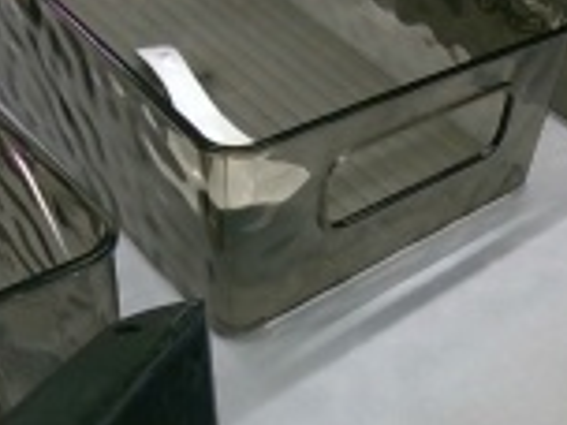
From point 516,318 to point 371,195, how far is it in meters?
0.076

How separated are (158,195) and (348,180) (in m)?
0.090

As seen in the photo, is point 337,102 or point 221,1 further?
point 221,1

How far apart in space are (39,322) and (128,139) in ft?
0.279

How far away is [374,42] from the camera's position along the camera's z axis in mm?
383

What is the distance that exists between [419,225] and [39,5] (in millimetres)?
140

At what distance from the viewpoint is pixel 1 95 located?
0.348 meters

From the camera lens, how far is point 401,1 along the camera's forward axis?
0.358m

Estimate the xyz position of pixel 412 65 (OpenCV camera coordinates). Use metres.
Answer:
(0.059, -0.066, 0.367)

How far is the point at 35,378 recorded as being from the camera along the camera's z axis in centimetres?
19.7

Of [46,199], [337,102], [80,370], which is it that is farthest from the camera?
[337,102]

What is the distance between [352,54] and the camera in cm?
39.3

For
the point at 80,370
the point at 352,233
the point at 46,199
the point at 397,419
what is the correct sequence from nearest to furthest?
1. the point at 80,370
2. the point at 46,199
3. the point at 397,419
4. the point at 352,233

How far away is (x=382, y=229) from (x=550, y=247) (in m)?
0.073

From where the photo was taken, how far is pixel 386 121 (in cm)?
24.1

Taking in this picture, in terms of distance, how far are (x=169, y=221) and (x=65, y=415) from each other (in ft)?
0.608

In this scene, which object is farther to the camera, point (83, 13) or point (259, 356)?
point (83, 13)

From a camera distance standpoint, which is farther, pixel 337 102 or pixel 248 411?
pixel 337 102

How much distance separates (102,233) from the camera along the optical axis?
0.193 metres

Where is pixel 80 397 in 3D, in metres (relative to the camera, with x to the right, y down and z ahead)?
(-0.018, 0.017, 0.077)

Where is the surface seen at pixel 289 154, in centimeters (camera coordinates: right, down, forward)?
(0.3, -1.5, 22.4)

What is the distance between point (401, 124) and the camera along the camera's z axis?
246 millimetres

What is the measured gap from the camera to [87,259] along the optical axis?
18.5 cm
